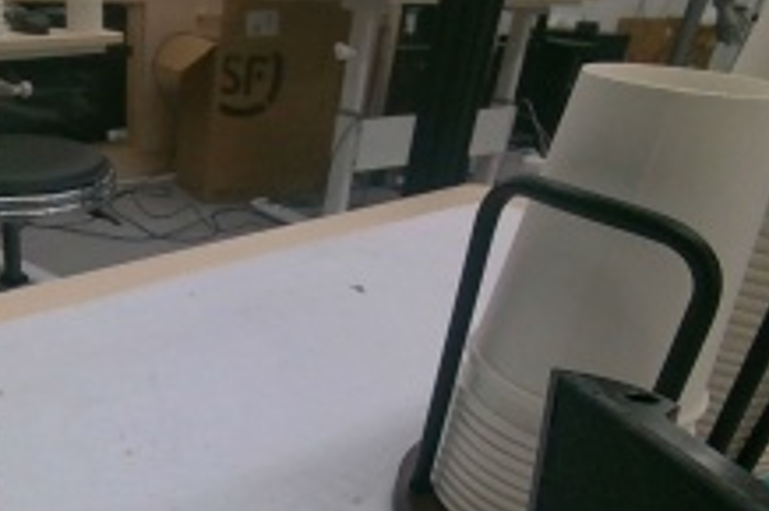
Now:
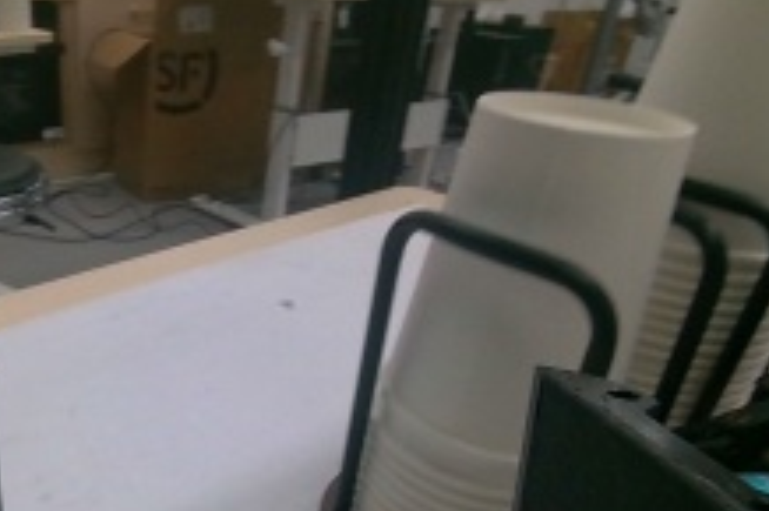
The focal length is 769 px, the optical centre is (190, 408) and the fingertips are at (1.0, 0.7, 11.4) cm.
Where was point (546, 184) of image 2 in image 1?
[652, 147]
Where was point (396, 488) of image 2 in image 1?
[482, 452]
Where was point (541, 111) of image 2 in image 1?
[646, 79]
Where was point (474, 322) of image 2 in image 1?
[572, 285]
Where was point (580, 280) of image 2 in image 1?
[687, 238]
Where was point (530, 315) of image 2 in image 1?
[631, 276]
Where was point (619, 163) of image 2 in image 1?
[726, 128]
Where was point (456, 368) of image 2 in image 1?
[549, 330]
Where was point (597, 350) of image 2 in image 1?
[696, 317]
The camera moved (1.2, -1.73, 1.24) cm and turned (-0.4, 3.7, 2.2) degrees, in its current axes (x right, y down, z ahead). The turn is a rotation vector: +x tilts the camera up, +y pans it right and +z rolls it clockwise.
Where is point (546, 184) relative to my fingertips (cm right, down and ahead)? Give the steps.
In image 1: (652, 147)
Lens distortion: small
With the camera's turn undone = (652, 147) rotated by (0.4, -3.7, -2.2) degrees = (578, 134)
Shift in y = 134 − 184 = -50 px
Pixels from centre = 134 − 408 = -274 px
Depth = (focal length × move down − pixels from centre × move ahead) / shift = (769 × (-1.73) − (-274) × 1.24) / (-50) = (-1330.37 − (-339.76)) / (-50) = -990.61 / (-50) = 19.8 cm
Right of the camera = (x − centre x) × depth / focal length = (546 − 190) × 19.8 / 769 = 9.2 cm
Down from the camera = (y − centre y) × depth / focal length = (184 − 408) × 19.8 / 769 = -5.8 cm
From the fingertips = (right, down, depth) − fingertips = (9.2, -5.8, 19.8) − (1.0, 0.7, 11.4) = (8.2, -6.5, 8.4) cm
Between the fingers? no
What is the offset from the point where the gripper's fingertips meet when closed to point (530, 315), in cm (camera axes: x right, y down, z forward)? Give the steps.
In image 1: (631, 276)
Lens distortion: small
With the camera's turn undone = (631, 276) rotated by (0.4, -3.7, -2.2) degrees = (563, 260)
Shift in y = 260 − 315 = -55 px
Pixels from centre = 260 − 408 = -148 px
Depth = (focal length × move down − pixels from centre × move ahead) / shift = (769 × (-1.73) − (-148) × 1.24) / (-55) = (-1330.37 − (-183.52)) / (-55) = -1146.85 / (-55) = 20.9 cm
Right of the camera = (x − centre x) × depth / focal length = (530 − 190) × 20.9 / 769 = 9.2 cm
Down from the camera = (y − centre y) × depth / focal length = (315 − 408) × 20.9 / 769 = -2.5 cm
From the fingertips = (right, down, depth) − fingertips = (9.2, -2.5, 20.9) − (1.0, 0.7, 11.4) = (8.2, -3.2, 9.5) cm
Between the fingers? no
